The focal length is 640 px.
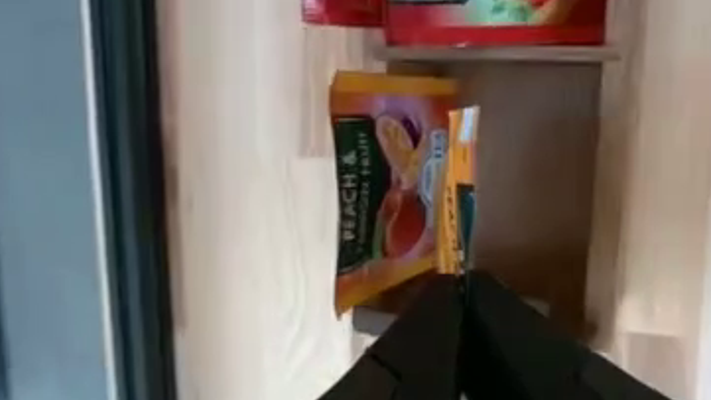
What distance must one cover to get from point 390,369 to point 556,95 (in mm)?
167

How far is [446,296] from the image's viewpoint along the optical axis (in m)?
0.094

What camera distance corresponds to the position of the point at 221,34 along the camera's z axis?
0.922 feet

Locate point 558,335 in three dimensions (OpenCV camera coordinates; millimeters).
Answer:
(25, 17, 78)

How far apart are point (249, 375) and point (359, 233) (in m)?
0.143

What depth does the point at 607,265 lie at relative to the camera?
8.47 inches

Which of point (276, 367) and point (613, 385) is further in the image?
point (276, 367)

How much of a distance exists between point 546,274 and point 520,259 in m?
0.011

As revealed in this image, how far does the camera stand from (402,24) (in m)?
0.176

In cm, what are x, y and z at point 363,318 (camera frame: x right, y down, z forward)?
(0.3, 3.6, 19.5)

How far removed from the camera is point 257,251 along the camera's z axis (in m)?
0.288

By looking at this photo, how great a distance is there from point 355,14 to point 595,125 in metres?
0.091

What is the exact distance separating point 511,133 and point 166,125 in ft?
0.534

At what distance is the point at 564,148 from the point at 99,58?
0.207 meters

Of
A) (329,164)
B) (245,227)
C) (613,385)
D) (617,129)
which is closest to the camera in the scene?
(613,385)

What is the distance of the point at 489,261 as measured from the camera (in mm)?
233

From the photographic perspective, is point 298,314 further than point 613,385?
Yes

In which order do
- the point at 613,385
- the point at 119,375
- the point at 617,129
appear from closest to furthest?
the point at 613,385
the point at 617,129
the point at 119,375

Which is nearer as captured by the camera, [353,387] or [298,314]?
[353,387]

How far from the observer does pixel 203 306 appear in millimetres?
307

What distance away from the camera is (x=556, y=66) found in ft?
0.700

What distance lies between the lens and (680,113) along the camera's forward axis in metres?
0.199

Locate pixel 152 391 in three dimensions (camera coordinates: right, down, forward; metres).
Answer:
(-0.096, 0.091, 0.315)
